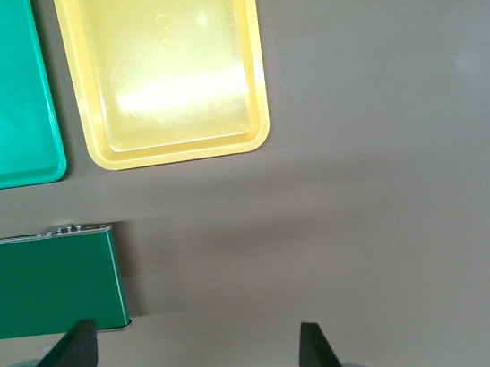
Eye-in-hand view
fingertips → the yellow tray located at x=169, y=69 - 16.8 in.
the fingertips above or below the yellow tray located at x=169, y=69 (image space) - Below.
